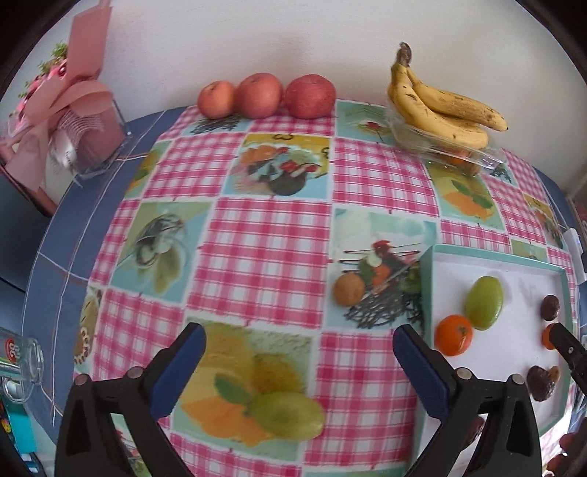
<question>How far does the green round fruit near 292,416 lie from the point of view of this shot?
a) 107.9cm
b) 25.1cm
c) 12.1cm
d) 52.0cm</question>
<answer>c</answer>
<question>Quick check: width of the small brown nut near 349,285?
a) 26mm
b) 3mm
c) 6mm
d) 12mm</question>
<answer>a</answer>
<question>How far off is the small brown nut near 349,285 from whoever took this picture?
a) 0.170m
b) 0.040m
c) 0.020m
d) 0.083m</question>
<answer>a</answer>
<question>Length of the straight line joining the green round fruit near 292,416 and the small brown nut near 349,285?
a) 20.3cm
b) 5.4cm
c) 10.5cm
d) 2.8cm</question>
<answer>c</answer>
